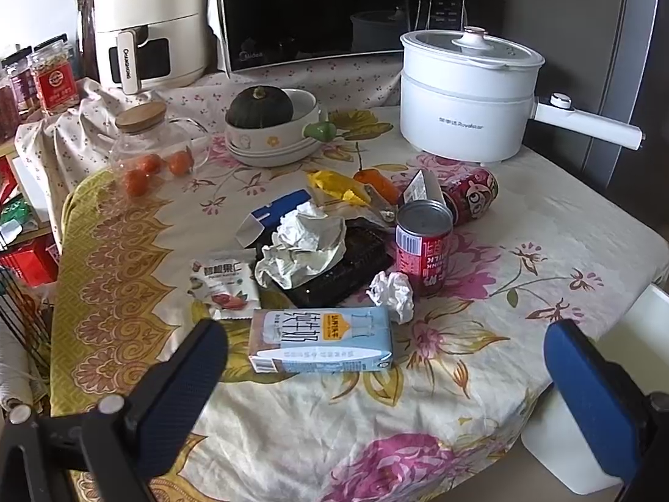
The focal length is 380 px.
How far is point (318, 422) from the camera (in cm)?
26.3
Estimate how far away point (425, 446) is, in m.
0.258
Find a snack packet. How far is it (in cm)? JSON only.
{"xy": [220, 291], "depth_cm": 35.3}
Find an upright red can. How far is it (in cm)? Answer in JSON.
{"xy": [423, 238], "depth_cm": 31.7}
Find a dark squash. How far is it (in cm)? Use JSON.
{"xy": [259, 107], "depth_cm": 51.2}
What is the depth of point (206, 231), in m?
0.435
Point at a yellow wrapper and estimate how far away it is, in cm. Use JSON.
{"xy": [336, 185], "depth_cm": 39.0}
